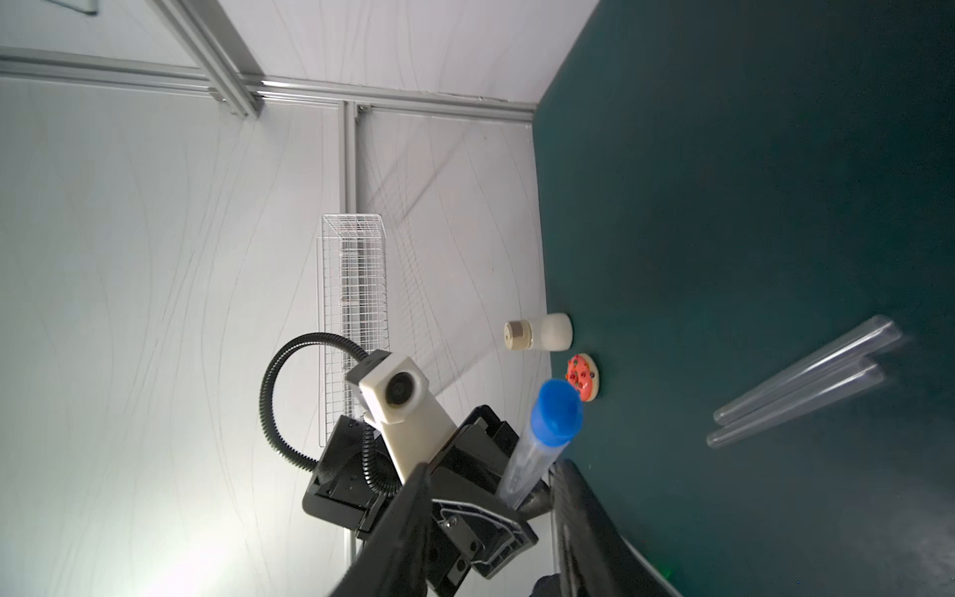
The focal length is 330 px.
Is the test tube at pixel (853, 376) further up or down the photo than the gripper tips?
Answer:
Up.
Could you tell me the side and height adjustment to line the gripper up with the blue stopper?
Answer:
18 mm to the right and 21 mm up.
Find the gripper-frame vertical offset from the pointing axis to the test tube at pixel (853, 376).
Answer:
55 mm down.
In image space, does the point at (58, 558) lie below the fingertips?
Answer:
Yes.
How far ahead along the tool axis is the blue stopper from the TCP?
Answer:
Around 6 mm.
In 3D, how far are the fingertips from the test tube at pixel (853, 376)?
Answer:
Around 266 mm.
